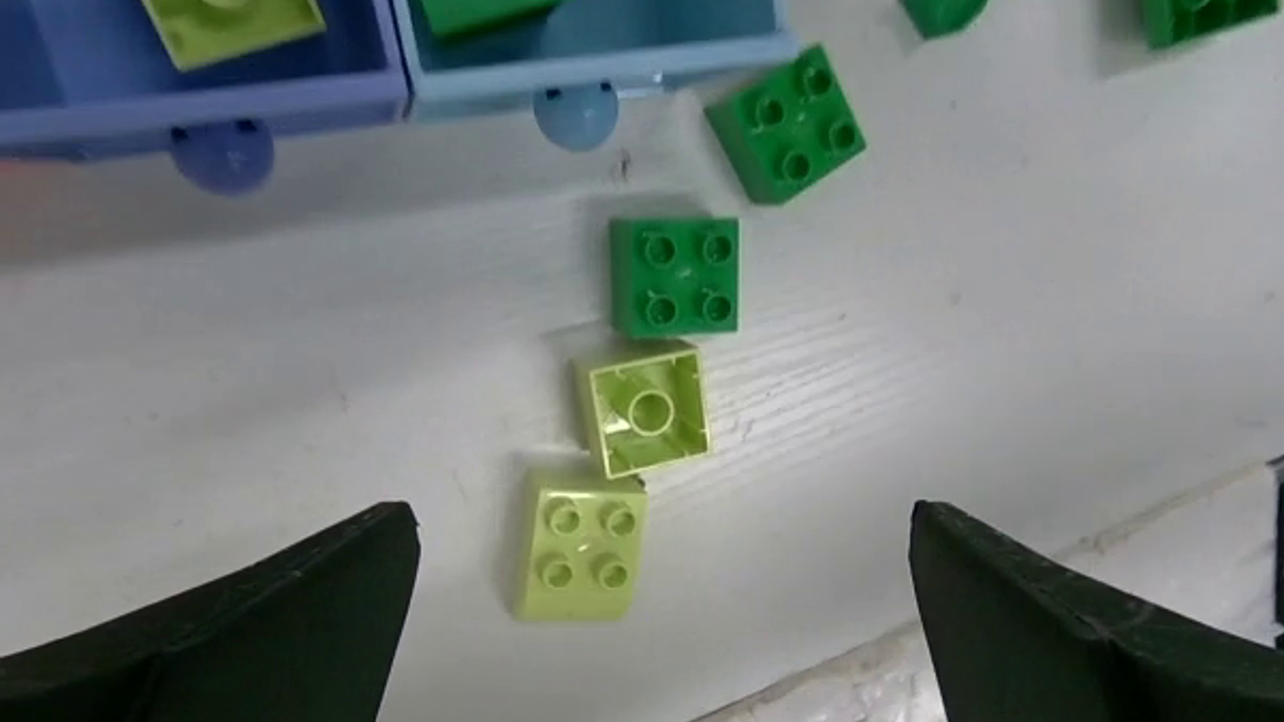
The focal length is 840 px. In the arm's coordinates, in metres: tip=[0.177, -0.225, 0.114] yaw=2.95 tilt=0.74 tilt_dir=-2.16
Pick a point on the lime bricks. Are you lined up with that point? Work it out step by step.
Lime bricks: pixel (584, 545)
Spot straight below the gripper: (553, 413)
Offset right in the image ≈ 0.005 m
Offset up in the image ≈ -0.035 m
Image right, in the arm's axes = (cos(yaw), sin(yaw)) = (cos(2.95), sin(2.95)) = (-0.982, 0.190)
Image up, in the arm's axes = (-sin(yaw), cos(yaw)) = (-0.190, -0.982)
Move = offset right * image right + offset up * image up = 0.005 * (-0.982, 0.190) + (-0.035) * (-0.190, -0.982) = (0.002, 0.035) m
New position = tip + move = (0.177, -0.225) + (0.002, 0.035) = (0.179, -0.190) m
Length of the move = sqrt(0.002^2 + 0.035^2) = 0.035 m
Lined up (within 0.02 m)? 0.035 >= 0.02, so no
